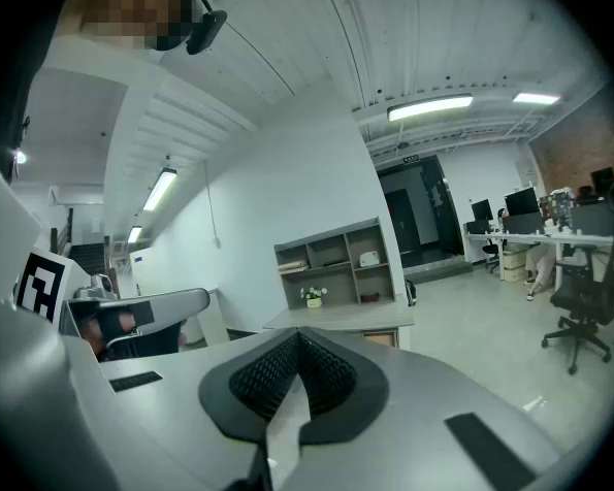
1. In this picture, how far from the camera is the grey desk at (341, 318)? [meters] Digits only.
0.909
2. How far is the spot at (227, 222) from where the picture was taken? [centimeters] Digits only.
167.5
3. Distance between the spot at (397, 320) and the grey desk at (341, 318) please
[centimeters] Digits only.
34.2
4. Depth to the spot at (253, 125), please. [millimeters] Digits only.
1409
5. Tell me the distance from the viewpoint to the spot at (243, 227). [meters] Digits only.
1.569
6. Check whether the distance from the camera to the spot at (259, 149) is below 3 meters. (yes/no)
Yes
